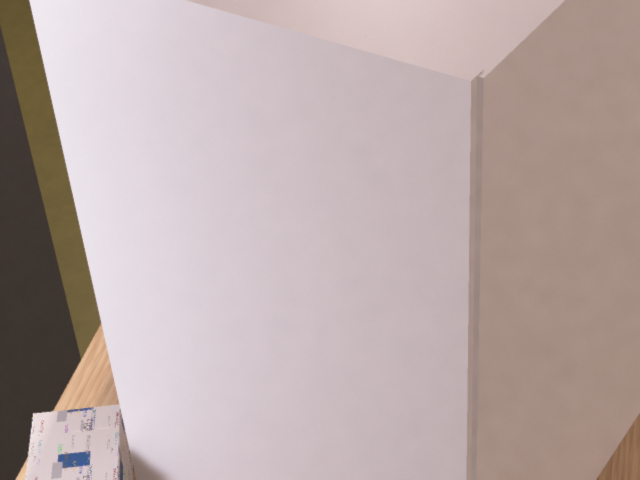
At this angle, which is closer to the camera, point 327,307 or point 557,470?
point 327,307

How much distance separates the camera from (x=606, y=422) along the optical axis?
100.6 centimetres

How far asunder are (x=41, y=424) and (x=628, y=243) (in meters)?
0.475

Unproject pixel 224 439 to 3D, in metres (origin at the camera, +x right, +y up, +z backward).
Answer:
(-0.068, -0.141, -0.918)

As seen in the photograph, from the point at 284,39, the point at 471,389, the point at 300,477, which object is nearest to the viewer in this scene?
the point at 284,39

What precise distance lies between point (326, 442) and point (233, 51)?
0.932 ft

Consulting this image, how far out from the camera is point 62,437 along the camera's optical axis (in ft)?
3.328

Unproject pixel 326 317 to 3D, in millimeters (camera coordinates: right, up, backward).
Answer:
(4, -46, -773)

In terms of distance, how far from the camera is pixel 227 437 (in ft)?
3.001

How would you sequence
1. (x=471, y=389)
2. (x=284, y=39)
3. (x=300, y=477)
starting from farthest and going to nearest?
(x=300, y=477), (x=471, y=389), (x=284, y=39)

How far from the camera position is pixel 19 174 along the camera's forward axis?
5.713 ft

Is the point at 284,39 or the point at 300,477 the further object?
the point at 300,477

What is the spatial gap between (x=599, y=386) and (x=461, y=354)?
10.67 inches

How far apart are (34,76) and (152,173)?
2485mm

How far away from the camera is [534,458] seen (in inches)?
34.43

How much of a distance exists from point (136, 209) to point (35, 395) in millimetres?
1102

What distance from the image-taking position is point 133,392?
956 millimetres

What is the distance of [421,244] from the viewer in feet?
2.266

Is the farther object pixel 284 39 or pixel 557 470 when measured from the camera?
pixel 557 470

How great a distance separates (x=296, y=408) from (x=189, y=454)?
0.488ft

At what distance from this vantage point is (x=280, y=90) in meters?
0.688

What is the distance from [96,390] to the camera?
1.151 metres

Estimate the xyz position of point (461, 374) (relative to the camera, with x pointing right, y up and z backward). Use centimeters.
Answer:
(8.0, -7.6, -73.1)
